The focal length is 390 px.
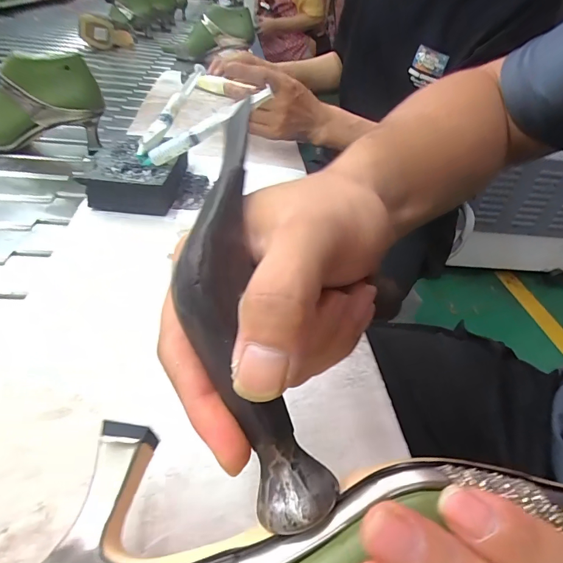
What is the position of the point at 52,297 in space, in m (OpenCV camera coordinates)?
(-0.197, 0.014, 0.338)

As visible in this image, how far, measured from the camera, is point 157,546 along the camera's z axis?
18.2 centimetres

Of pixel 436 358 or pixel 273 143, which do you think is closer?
pixel 436 358

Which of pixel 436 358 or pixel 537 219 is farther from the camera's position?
pixel 537 219

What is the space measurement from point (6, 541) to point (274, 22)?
2653mm

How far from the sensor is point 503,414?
1.407ft

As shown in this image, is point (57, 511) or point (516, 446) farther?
point (516, 446)

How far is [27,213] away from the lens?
0.46 metres

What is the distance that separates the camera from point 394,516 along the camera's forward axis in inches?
4.52

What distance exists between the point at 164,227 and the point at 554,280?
1.85 m

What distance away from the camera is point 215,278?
0.13 meters

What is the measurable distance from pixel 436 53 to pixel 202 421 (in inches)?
29.04

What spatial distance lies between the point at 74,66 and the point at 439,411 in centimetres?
64.9

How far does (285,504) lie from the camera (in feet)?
0.42

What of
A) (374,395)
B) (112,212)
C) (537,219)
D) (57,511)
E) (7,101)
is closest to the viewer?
(57,511)

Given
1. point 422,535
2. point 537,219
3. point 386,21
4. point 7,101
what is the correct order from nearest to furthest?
point 422,535 < point 7,101 < point 386,21 < point 537,219

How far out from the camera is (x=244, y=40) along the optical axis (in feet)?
3.30

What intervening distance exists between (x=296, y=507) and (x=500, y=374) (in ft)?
1.38

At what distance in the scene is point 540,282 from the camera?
5.540 ft

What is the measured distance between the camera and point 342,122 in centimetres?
59.0

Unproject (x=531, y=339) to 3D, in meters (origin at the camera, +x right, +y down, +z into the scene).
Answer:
(0.907, 0.210, 1.417)

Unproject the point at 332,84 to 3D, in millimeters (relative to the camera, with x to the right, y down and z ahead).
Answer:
(133, -513, 1012)

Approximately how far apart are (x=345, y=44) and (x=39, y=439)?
973 mm
